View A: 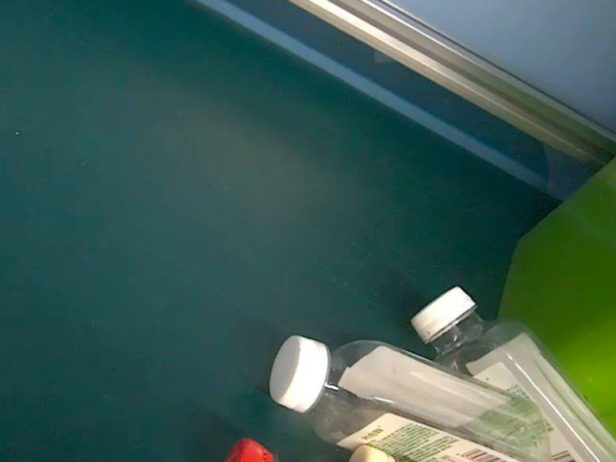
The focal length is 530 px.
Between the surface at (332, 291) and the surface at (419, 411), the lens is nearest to the surface at (419, 411).
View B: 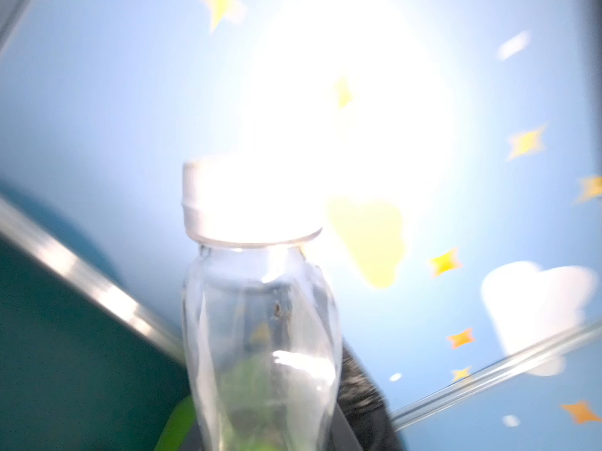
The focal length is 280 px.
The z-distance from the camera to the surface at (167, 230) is 48 cm.
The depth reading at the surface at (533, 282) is 67 cm.
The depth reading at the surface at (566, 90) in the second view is 49 cm.
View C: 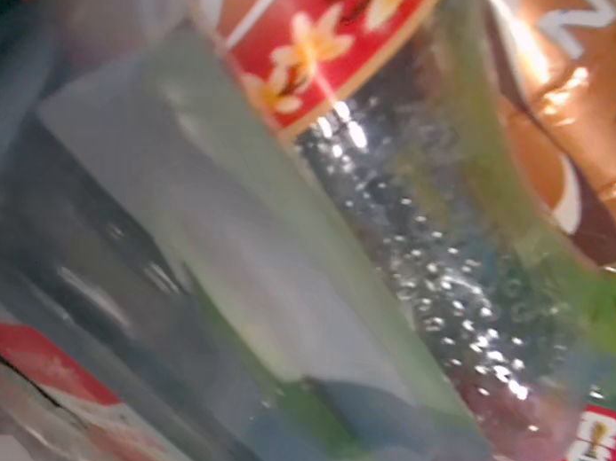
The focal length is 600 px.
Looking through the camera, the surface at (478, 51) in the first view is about 53 cm away.
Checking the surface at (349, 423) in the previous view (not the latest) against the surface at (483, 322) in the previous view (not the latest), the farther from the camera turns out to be the surface at (483, 322) in the previous view (not the latest).
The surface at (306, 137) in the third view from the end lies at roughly 49 cm from the camera.
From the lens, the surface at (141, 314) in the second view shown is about 49 cm away.
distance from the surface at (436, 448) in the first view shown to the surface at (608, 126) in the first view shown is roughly 37 cm
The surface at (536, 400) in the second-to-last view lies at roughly 73 cm from the camera.
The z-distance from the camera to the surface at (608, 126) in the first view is 57 cm.
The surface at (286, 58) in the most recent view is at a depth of 9 cm.
